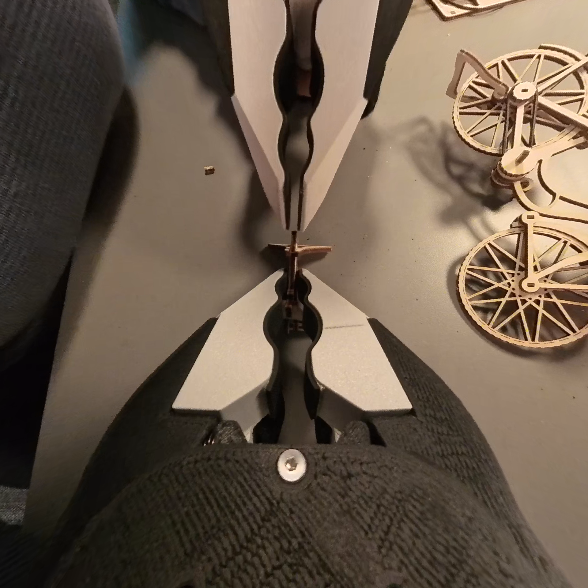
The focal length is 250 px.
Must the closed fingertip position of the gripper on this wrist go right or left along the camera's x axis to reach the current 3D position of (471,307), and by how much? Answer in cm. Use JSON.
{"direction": "right", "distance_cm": 10.3}

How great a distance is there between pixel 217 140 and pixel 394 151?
13.3 centimetres

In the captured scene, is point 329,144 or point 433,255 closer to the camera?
point 329,144

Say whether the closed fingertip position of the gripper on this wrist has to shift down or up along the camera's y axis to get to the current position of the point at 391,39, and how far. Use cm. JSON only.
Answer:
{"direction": "up", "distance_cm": 9.2}

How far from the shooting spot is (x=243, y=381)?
0.072m

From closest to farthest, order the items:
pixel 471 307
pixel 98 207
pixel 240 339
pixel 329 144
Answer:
pixel 240 339
pixel 329 144
pixel 471 307
pixel 98 207

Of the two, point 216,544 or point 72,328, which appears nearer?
point 216,544

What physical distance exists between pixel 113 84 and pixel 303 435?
0.787 ft

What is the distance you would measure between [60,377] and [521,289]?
26.4cm

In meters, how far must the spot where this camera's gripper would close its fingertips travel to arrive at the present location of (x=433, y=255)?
0.088

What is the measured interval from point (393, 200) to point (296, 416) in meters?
0.149

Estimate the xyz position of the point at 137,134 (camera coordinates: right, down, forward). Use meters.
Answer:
(-0.125, -0.127, 0.196)

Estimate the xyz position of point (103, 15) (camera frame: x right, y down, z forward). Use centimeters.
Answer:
(-10.9, -16.0, 14.2)

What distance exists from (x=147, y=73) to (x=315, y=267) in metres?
0.234

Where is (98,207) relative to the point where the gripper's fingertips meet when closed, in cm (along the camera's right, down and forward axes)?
(-14.0, -4.8, 2.4)

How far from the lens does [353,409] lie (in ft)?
0.212

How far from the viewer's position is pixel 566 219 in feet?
0.438

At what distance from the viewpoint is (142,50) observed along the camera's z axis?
0.225 metres

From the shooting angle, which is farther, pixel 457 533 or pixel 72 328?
pixel 72 328

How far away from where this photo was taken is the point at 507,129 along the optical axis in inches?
5.55

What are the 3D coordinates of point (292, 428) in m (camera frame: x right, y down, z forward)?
(-0.001, 0.071, 0.130)

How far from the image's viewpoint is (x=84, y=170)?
15.2 cm

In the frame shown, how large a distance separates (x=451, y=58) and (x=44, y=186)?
0.304 m

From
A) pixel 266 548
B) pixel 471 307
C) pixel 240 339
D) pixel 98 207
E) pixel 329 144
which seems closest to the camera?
pixel 266 548

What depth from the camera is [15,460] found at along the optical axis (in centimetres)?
21.0

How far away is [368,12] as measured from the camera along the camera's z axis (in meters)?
0.100

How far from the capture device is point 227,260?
160mm
